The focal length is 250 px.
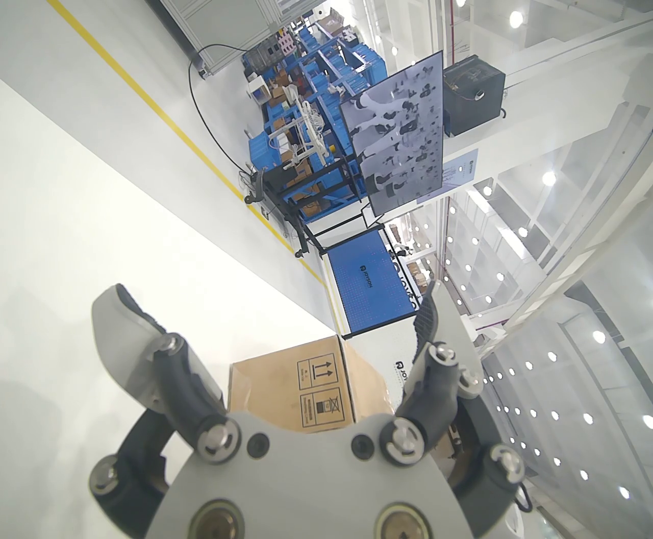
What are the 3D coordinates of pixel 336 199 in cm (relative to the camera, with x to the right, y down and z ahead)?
(32.5, -98.5, 325.0)

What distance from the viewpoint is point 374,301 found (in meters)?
3.396

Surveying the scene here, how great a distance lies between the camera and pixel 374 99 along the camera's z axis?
181.6 centimetres

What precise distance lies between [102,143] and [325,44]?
473.3cm

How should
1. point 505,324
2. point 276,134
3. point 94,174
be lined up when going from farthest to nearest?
point 505,324
point 276,134
point 94,174

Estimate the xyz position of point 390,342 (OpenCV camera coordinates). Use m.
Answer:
(0.988, 0.860, 3.062)

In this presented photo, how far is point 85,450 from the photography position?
0.491 ft

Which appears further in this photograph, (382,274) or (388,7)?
(388,7)

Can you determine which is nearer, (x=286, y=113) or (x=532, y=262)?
(x=286, y=113)

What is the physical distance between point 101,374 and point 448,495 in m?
0.236

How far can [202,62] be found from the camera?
2305mm

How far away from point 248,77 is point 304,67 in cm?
99.3

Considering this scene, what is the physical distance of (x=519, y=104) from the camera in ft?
9.568

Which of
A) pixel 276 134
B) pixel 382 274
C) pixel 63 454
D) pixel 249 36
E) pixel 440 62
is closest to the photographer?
pixel 63 454

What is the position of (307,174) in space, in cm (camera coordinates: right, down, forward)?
(-4.6, -111.0, 271.4)

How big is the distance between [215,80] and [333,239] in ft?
8.302

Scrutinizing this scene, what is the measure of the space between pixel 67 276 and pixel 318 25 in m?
6.336

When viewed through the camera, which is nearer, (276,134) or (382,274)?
(276,134)

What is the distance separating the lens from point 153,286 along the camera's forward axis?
0.264m

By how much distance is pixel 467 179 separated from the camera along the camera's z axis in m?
3.391

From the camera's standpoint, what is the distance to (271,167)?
9.166 ft

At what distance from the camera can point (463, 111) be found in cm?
280.1

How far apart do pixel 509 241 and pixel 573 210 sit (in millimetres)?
1157
